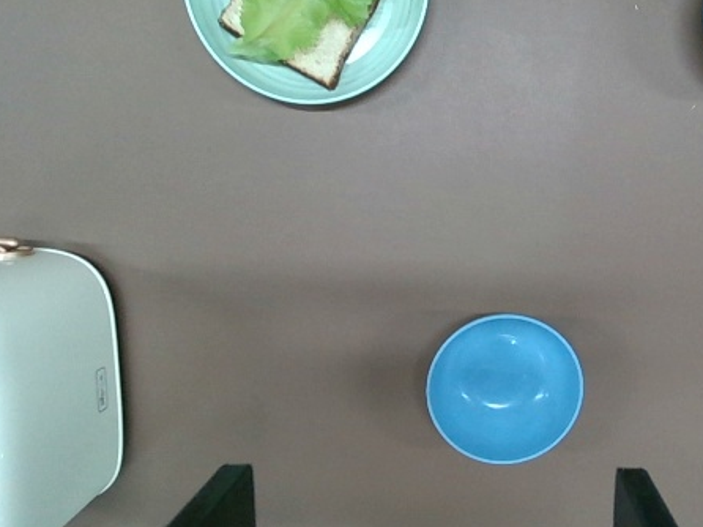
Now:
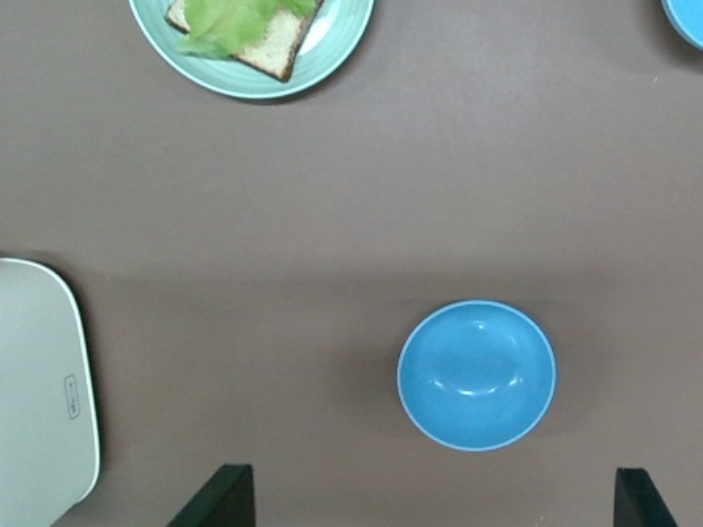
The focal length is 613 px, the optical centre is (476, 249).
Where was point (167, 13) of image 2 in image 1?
[221, 16]
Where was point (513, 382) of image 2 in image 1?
[538, 397]
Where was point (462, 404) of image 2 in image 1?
[487, 417]
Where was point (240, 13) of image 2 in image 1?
[293, 20]
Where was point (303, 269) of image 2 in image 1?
[337, 274]
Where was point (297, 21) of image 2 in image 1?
[348, 30]
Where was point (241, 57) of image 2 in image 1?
[291, 63]
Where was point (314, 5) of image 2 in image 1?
[366, 16]
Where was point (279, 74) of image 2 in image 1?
[327, 82]
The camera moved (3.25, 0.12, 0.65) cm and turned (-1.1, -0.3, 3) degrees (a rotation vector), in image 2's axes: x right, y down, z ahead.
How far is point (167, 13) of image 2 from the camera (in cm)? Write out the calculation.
Match in image 1: (221, 16)
Lens distortion: small
With the camera's turn undone = (221, 16) rotated by (1.1, 0.3, -3) degrees = (211, 17)
Shift in x = 211 - 167 = 44 px
Pixels from centre = 211 - 476 = -265 px
Depth = (focal length · move right - pixels from centre · move ahead) / shift = (613 · 3.25 - (-265) · 0.65) / 44 = (1992.25 - (-172.25)) / 44 = 2164.5 / 44 = 49.2 cm
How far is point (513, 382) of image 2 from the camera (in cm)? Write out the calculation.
Match in image 1: (538, 397)
Lens distortion: small
With the camera's turn undone = (538, 397) rotated by (1.1, 0.3, -3) degrees = (548, 381)
Shift in x = 548 - 513 = 35 px
Pixels from centre = 548 - 476 = 72 px
Depth = (focal length · move right - pixels from centre · move ahead) / shift = (613 · 3.25 - 72 · 0.65) / 35 = (1992.25 - 46.8) / 35 = 1945.45 / 35 = 55.6 cm
